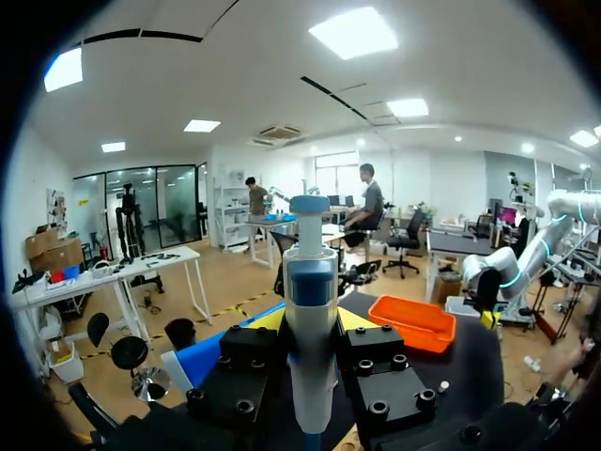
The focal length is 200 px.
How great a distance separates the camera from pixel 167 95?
5.036ft

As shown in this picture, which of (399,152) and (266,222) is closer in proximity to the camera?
(266,222)

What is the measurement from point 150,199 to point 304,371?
591.6 centimetres

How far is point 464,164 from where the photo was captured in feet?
11.934

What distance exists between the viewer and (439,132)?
117.01 inches

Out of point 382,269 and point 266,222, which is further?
point 266,222

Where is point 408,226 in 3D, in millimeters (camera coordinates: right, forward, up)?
(1575, 2900, 132)

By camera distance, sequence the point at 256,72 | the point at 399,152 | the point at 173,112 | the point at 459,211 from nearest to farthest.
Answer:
1. the point at 256,72
2. the point at 173,112
3. the point at 459,211
4. the point at 399,152

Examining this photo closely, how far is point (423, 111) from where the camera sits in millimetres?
2291

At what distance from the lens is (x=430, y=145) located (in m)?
3.935

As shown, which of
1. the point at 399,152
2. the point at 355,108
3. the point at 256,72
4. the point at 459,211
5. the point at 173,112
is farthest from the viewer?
the point at 399,152

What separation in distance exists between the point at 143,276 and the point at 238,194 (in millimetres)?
3013

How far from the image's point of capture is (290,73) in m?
1.692

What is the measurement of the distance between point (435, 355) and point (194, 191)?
6103 mm

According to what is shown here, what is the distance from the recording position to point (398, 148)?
4.634m

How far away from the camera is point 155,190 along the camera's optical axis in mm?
4097

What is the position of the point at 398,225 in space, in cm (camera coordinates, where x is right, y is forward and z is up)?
(187.2, 392.2, 21.5)

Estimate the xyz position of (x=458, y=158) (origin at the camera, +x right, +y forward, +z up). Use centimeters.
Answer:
(372.6, 369.2, 192.8)

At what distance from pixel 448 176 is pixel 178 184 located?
282.72 inches

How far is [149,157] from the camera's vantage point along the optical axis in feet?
12.403

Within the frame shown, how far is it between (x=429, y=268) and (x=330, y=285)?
287.4cm

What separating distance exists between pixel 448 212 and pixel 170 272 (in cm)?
621.7

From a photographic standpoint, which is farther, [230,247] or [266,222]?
[230,247]
